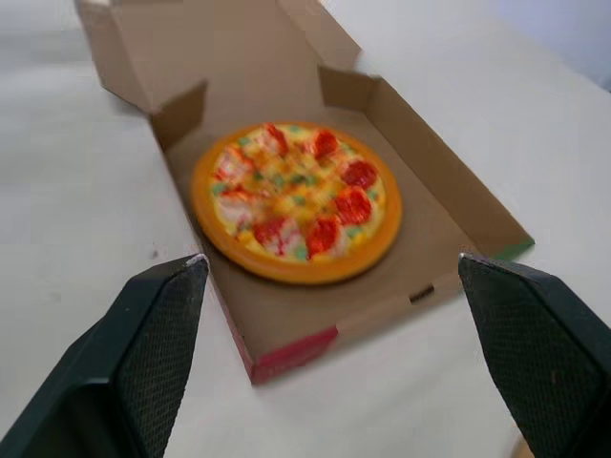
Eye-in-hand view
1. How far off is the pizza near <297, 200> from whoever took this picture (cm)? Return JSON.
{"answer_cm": 29.0}
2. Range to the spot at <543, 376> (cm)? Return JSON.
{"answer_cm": 6.8}
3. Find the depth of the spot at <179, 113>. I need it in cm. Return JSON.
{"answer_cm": 31.4}
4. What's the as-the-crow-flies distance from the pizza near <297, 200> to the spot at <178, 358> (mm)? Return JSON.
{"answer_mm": 217}
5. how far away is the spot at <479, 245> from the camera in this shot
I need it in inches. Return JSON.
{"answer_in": 12.2}
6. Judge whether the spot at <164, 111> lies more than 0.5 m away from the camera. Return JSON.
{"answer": false}
